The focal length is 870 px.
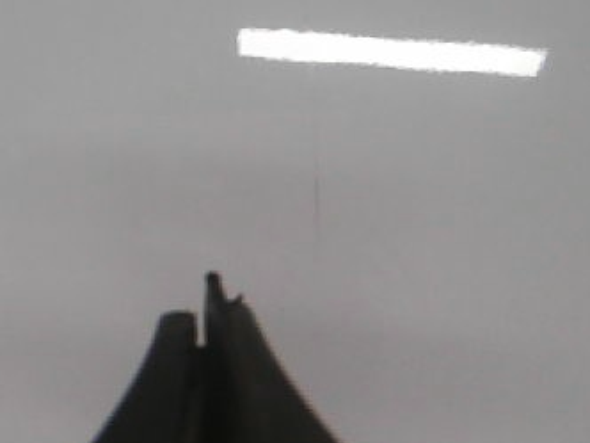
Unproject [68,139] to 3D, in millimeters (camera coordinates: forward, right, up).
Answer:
(317, -84, 30)

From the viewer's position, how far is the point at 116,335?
1.070 feet

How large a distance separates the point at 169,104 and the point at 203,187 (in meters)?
0.033

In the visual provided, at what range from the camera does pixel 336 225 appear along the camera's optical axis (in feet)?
1.046

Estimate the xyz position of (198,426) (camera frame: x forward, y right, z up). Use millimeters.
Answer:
(87, -10, -20)

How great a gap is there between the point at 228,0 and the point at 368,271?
10.9cm

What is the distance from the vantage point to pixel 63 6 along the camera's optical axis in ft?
1.020

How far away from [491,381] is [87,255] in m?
0.150

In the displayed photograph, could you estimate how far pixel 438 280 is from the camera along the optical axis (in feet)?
1.051

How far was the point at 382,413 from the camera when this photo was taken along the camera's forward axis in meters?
0.327

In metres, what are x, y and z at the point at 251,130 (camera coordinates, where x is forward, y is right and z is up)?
(0.315, -0.016, 0.033)

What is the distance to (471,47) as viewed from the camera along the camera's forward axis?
1.019ft

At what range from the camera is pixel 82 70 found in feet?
1.029

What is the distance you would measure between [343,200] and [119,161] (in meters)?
0.083

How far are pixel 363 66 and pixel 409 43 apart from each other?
0.018m

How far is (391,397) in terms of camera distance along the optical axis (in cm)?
32.6

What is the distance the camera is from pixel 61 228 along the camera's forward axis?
321mm

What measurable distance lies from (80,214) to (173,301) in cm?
4.7
